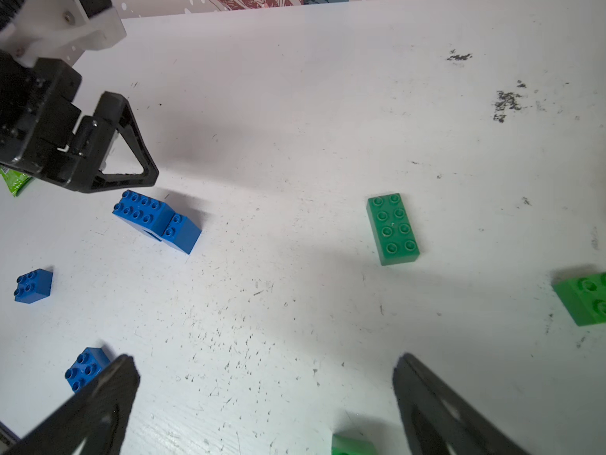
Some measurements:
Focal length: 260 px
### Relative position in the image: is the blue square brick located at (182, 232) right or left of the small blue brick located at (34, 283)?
right

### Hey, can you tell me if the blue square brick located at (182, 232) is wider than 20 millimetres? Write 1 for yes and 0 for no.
1

